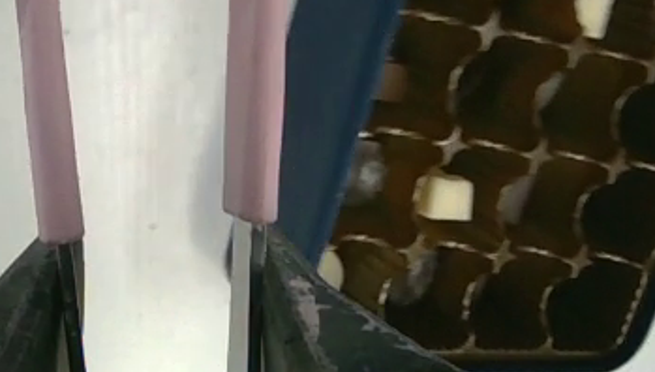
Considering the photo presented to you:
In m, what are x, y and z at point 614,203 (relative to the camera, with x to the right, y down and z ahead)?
(0.120, 0.007, 0.378)

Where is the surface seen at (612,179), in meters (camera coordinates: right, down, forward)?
(0.112, -0.004, 0.355)

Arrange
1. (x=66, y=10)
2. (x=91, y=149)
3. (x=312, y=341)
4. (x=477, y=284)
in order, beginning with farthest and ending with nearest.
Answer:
(x=477, y=284), (x=91, y=149), (x=66, y=10), (x=312, y=341)

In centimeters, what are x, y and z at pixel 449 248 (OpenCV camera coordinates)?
(4.8, 2.5, 34.9)

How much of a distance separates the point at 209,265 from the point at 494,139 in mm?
123

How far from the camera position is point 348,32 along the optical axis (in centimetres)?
27.4

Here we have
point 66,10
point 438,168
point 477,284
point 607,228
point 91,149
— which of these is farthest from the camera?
point 607,228

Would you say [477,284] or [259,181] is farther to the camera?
[477,284]

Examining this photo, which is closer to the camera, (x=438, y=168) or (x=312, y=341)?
(x=312, y=341)

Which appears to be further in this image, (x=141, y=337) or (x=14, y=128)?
(x=141, y=337)

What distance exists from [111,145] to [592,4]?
190 millimetres

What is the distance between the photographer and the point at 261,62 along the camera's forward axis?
0.110 metres

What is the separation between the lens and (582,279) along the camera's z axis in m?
0.385

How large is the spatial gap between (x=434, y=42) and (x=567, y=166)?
92mm

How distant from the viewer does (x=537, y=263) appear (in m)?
0.367

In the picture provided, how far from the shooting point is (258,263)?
12.0 cm

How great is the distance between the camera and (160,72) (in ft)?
0.952

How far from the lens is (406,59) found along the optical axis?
1.021ft

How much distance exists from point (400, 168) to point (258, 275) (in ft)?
0.675

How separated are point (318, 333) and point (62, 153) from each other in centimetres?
4.3

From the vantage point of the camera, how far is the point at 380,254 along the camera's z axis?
1.061 feet

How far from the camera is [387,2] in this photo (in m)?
0.259

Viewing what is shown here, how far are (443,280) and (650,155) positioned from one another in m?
0.102
